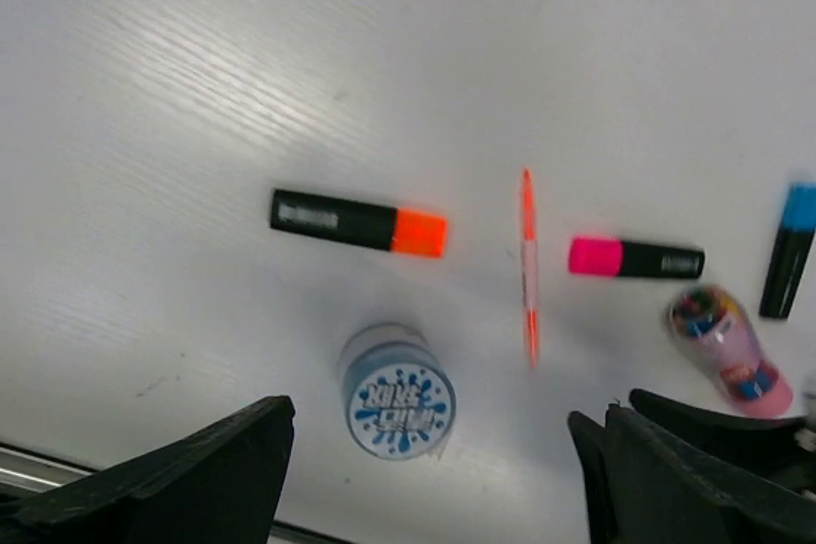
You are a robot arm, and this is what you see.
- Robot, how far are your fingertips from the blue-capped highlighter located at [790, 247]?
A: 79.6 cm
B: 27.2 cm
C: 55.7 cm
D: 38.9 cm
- D
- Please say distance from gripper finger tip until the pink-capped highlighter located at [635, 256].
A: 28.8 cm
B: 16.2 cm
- A
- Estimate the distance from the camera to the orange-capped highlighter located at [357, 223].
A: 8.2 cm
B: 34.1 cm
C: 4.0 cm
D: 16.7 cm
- B
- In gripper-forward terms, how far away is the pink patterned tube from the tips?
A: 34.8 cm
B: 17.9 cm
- B
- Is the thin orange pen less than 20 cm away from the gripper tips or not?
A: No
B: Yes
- A
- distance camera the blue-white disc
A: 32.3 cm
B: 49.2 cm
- A
